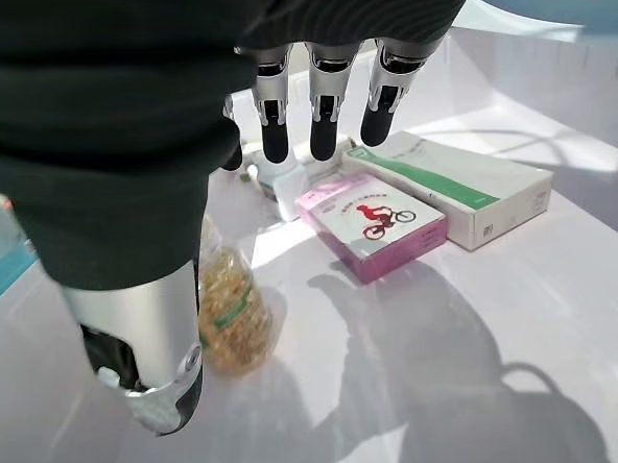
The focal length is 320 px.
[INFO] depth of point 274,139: 136 millimetres
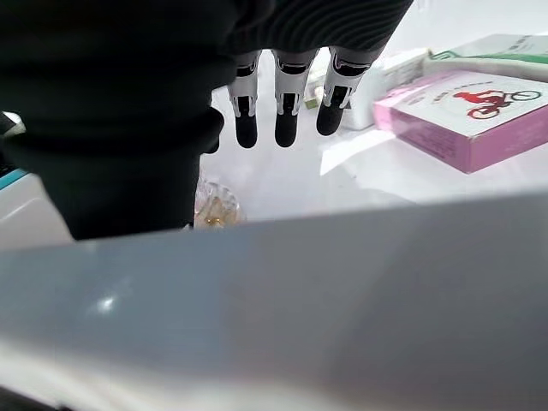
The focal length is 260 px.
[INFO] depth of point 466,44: 326 millimetres
